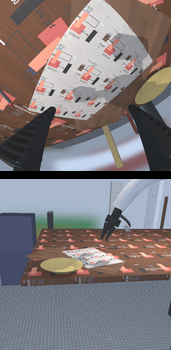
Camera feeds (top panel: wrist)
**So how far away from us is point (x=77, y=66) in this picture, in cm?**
Depth: 17.5 cm.

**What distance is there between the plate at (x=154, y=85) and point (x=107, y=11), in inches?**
The distance is about 12.1 in.

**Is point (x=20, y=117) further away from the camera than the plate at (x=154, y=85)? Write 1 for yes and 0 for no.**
0

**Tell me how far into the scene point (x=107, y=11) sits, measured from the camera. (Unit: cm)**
About 11.2 cm.

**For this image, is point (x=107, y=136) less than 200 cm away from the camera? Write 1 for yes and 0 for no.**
1

